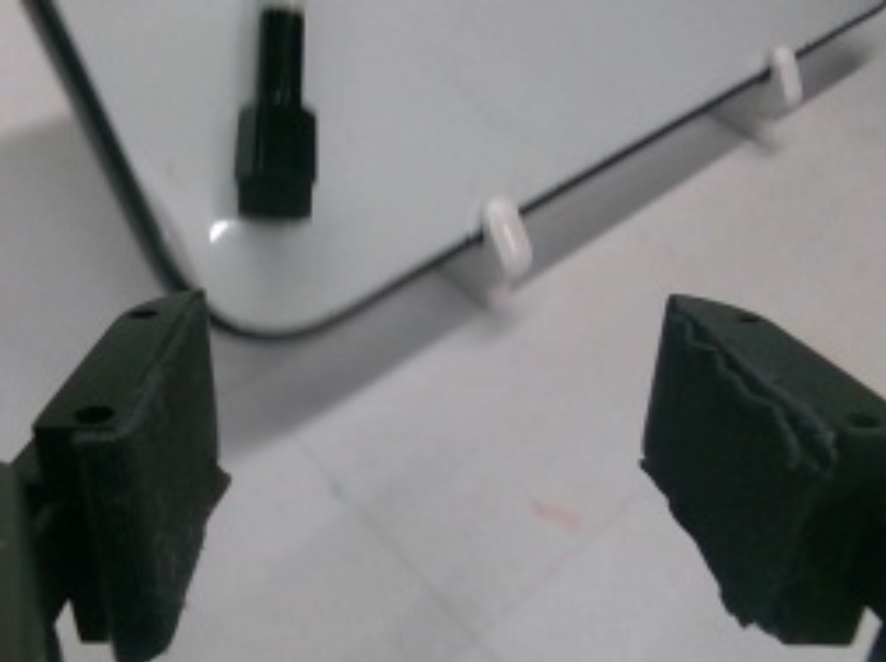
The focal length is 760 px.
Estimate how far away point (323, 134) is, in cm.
18.4
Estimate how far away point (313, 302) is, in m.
0.19
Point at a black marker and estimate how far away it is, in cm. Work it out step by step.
Position in the image: (271, 152)
Endpoints: (243, 112), (313, 112)
Apparent size = 313 − 243 = 70 px
Physical size ≈ 1.6 cm
Distance from the camera = focal length × physical size / apparent size = 760 × 1.6 / 70 = 17.4 cm
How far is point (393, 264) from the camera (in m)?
0.20
